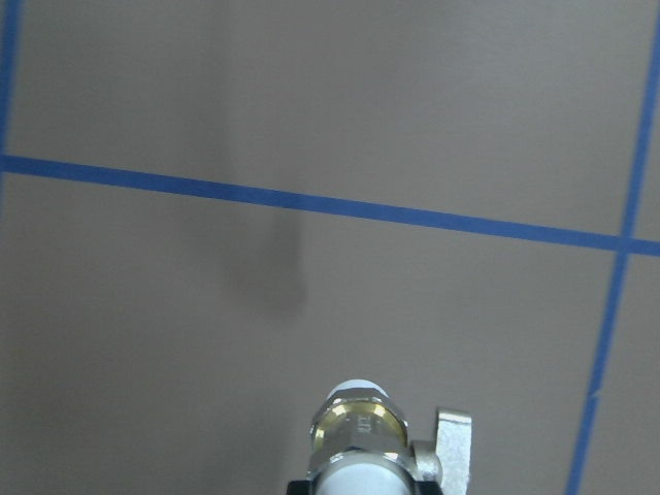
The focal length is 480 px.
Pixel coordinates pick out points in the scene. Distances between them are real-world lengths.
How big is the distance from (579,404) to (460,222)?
15.5 cm

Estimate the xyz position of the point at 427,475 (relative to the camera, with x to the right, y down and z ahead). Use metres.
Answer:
(0.036, 0.083, 0.175)

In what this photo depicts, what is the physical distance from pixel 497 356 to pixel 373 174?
148 mm

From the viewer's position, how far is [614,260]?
32.5cm

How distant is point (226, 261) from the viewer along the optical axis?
0.300 m

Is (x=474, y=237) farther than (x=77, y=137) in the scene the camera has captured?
Yes

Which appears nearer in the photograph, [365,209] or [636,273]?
[365,209]

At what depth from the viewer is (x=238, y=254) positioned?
300 millimetres

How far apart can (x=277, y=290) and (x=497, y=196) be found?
0.155 metres

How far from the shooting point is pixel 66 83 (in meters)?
0.281

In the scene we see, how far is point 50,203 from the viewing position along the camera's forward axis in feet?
0.939

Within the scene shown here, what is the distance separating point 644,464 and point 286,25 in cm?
38.8

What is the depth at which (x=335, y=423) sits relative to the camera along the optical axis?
0.182 meters

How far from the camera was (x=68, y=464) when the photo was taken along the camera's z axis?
302 millimetres

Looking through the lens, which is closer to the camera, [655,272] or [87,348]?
[87,348]

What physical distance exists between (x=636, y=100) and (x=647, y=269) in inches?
4.50

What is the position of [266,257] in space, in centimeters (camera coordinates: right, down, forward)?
(-4.0, 0.5, 30.2)

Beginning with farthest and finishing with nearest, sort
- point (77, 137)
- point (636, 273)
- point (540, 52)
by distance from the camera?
point (636, 273) > point (540, 52) > point (77, 137)

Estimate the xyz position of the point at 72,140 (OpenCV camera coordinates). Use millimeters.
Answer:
(-153, -65, 284)

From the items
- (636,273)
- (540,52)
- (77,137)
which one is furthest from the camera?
(636,273)

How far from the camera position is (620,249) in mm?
325

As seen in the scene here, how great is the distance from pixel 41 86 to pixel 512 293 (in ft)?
1.046

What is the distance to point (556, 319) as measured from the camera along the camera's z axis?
12.78 inches
